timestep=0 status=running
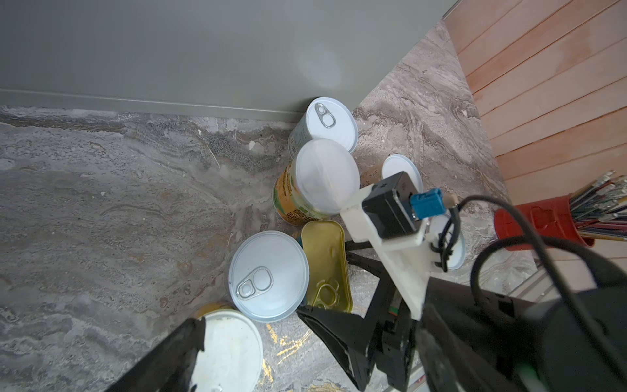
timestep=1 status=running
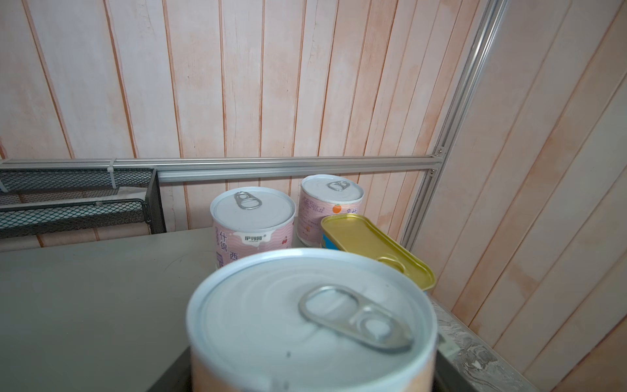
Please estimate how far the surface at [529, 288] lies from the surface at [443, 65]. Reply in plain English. Between the surface at [529, 288] and the surface at [443, 65], the distance is 56.8 cm.
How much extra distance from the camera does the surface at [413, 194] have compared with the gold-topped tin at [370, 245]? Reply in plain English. The distance from the camera to the surface at [413, 194] exceeds that to the gold-topped tin at [370, 245] by 55.5 cm.
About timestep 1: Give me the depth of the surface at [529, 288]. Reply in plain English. The z-distance from the camera to the surface at [529, 288] is 54.8 cm.
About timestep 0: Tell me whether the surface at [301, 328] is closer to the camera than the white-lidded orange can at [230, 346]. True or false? false
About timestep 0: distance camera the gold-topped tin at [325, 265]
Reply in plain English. From where the picture was taken, the gold-topped tin at [325, 265] is about 24.3 cm away.
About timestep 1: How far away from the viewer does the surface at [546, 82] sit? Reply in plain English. Along the camera's viewing axis, the surface at [546, 82] is 48.8 cm out.
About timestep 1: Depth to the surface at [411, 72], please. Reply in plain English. Along the camera's viewing axis, the surface at [411, 72] is 53.6 cm out.
